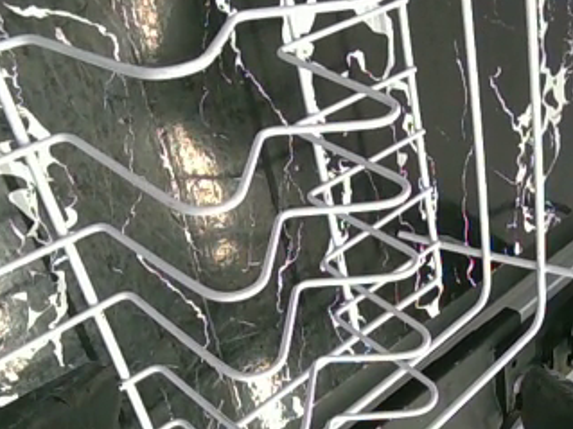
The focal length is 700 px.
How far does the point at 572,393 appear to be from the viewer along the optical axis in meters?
0.118

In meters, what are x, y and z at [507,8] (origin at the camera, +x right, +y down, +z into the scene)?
(0.121, -0.112, 0.387)

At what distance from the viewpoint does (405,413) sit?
1.274 ft

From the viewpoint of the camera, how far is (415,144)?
361mm

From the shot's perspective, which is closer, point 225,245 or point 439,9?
point 225,245

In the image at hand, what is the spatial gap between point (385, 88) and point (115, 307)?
163 mm

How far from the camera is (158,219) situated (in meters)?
0.276

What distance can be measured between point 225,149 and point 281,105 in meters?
0.033

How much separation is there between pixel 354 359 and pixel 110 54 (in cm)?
19.2

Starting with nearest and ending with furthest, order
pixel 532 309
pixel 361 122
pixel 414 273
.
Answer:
1. pixel 361 122
2. pixel 414 273
3. pixel 532 309

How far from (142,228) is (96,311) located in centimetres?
4.2

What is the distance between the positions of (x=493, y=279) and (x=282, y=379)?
174mm

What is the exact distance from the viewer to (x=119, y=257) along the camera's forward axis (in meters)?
0.268

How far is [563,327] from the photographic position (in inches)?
18.79

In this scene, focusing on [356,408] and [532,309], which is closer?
[356,408]

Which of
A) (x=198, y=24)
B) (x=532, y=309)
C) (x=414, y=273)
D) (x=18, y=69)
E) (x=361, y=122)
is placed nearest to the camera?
(x=18, y=69)

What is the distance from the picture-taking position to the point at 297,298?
32.6cm

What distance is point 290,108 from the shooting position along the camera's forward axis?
0.306 meters

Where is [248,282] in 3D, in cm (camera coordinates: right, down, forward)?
(-1.6, 3.0, 31.0)

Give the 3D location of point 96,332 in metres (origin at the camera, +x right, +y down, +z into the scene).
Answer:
(-0.072, 0.045, 0.267)

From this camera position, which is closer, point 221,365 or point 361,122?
point 221,365

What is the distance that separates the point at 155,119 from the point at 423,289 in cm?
17.3

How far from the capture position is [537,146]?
1.400ft
